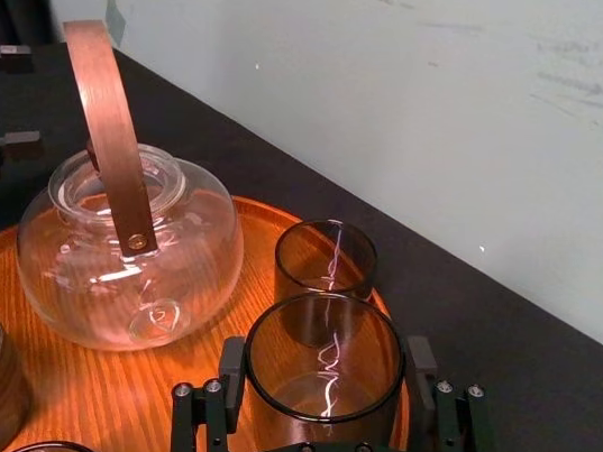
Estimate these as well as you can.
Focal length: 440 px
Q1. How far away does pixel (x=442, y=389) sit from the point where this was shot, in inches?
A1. 6.1 inches

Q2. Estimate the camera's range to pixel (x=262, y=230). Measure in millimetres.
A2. 382 millimetres

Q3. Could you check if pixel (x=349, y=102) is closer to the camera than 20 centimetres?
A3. No

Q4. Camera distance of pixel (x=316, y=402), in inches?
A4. 8.0 inches

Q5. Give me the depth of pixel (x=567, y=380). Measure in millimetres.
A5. 286 millimetres

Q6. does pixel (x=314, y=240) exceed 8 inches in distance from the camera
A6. Yes

